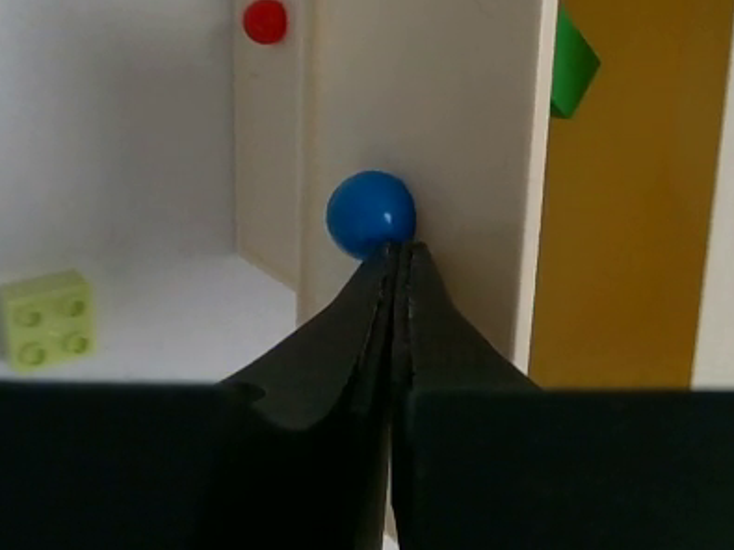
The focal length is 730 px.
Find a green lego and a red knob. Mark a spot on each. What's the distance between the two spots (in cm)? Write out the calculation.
Green lego: at (45, 311), depth ≈ 28.5 cm
Red knob: at (264, 19), depth ≈ 28.8 cm
Offset in the image plane ≈ 14.4 cm
Depth offset = 28.8 - 28.5 = 0.3 cm
Straight-line distance = √(offset in the image plane² + depth offset²) = √(14.4² + 0.3²) = 14.4 cm
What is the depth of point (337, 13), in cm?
18.0
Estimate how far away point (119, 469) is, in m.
0.031
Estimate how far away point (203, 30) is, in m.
0.325
